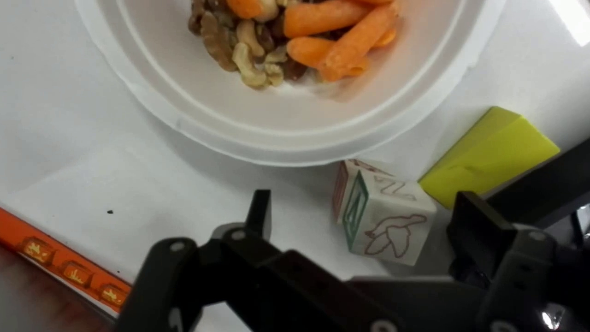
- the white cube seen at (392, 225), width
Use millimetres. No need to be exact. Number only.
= 46
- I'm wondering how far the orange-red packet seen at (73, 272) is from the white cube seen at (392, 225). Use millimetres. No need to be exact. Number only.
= 203
